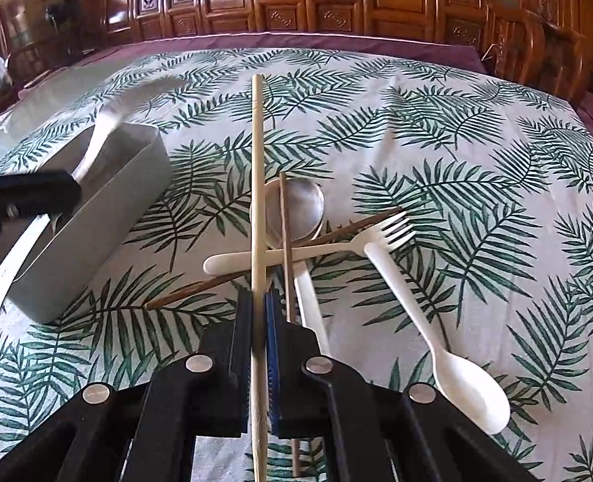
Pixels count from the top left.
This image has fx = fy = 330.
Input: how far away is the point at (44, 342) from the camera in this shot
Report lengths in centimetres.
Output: About 19.0 cm.
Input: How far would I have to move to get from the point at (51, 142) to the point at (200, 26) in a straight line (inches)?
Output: About 44.1 in, straight-line.
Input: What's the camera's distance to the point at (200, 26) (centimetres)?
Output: That's 119.4 cm.
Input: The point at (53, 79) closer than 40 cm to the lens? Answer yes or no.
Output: no
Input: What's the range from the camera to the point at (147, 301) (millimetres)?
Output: 218 mm or so.
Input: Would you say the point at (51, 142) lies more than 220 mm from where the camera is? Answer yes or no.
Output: yes
